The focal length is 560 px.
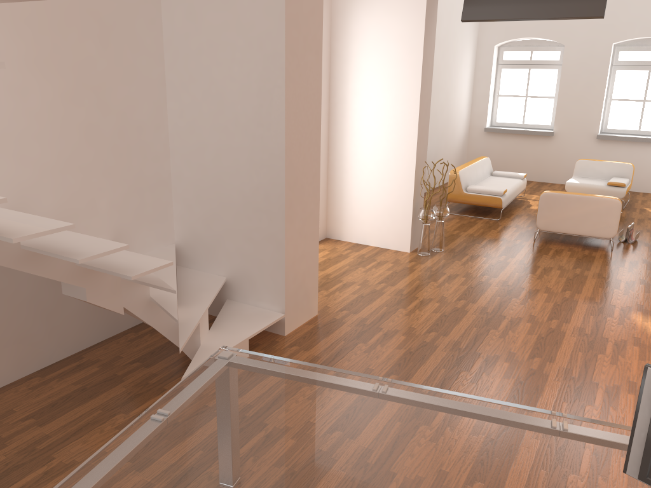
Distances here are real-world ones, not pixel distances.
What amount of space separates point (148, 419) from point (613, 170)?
9.45 metres

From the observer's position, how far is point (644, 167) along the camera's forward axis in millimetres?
10366

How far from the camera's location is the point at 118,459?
1.84 metres

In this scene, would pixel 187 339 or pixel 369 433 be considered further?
pixel 187 339

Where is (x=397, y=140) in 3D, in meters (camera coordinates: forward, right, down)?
(6.32, 0.80, -1.16)

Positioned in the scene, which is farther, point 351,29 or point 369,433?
point 351,29

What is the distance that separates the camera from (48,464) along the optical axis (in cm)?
292

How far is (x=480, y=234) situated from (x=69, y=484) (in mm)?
6426

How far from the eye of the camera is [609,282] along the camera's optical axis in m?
5.75

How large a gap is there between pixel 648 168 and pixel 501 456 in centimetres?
1020

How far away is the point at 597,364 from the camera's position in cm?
408

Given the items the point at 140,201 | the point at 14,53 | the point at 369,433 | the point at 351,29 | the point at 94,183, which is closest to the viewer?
the point at 369,433

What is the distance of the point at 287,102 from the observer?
12.9 feet

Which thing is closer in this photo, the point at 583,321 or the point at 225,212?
the point at 225,212

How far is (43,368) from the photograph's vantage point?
12.7 feet

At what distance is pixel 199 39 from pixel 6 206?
5.83 feet

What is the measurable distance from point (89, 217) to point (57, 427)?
1467 mm

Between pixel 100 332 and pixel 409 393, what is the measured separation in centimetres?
284

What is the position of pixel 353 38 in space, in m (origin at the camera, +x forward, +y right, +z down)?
(6.29, 0.32, -2.30)

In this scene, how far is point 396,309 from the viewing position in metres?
4.97

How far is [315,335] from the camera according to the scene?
4.43 m

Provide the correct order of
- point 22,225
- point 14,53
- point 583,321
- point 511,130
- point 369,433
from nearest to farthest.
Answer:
point 369,433, point 22,225, point 14,53, point 583,321, point 511,130

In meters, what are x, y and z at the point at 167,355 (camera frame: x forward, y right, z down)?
(4.07, -1.14, 0.81)
